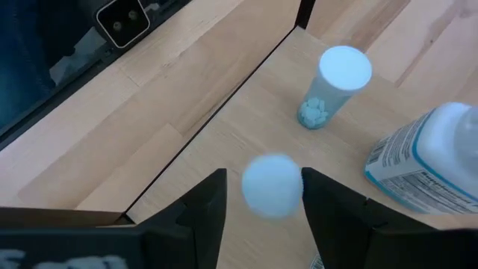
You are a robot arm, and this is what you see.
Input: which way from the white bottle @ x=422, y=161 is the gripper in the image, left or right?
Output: Left.
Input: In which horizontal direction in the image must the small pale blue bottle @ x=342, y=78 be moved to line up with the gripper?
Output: Left.
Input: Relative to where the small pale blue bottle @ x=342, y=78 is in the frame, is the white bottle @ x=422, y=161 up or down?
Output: Down.
